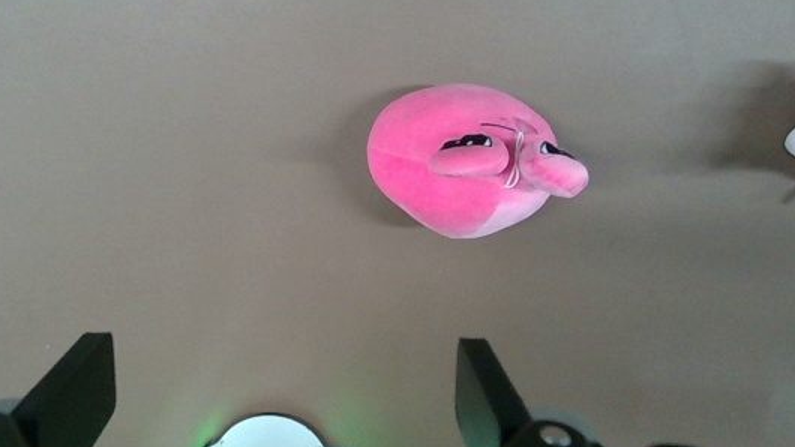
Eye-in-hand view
sideways offset of the pink toy at x=462, y=155 from fingertips:
11.9 centimetres to the right
